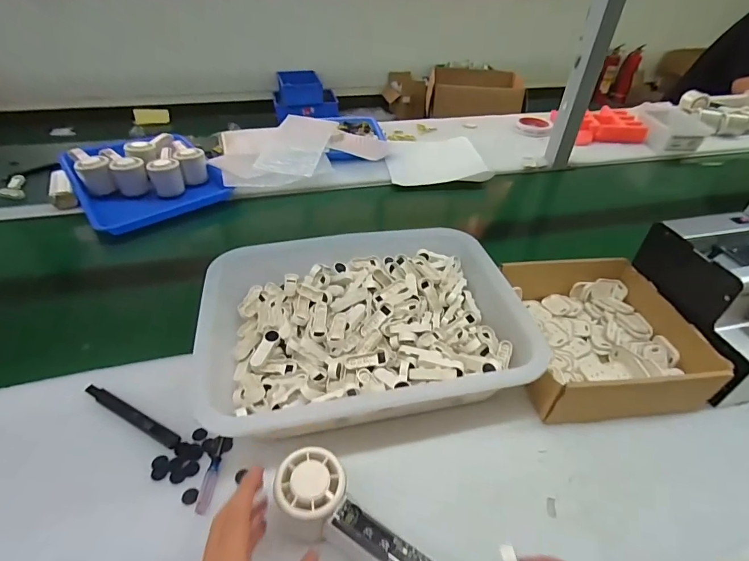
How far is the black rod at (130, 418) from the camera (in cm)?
43.0
